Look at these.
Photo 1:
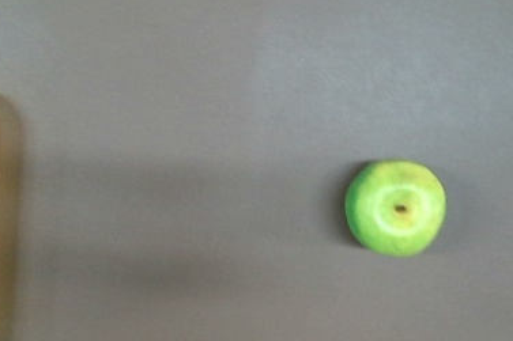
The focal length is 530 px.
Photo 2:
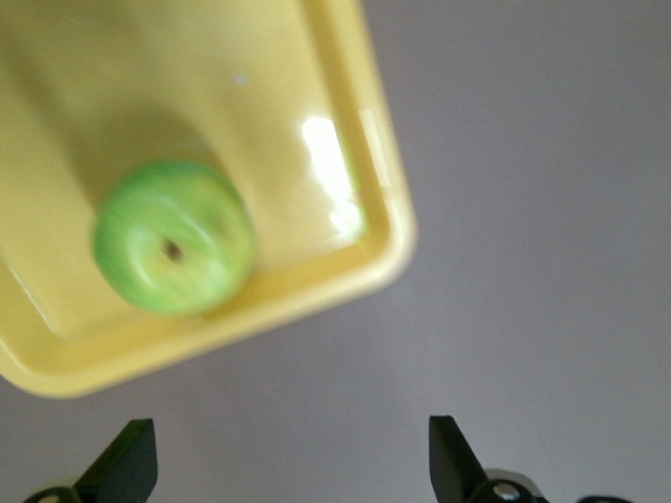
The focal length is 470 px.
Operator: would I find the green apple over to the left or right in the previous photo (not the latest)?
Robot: right
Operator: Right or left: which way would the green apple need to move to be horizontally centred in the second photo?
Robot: right
